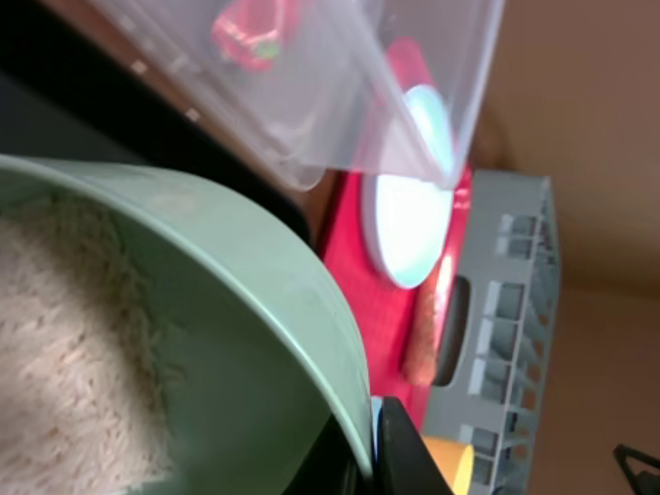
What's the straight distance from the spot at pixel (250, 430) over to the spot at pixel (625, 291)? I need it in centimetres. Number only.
116
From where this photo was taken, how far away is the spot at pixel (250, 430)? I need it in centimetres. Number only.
12
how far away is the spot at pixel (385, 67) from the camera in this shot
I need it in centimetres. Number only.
17
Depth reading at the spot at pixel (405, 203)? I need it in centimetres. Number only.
45
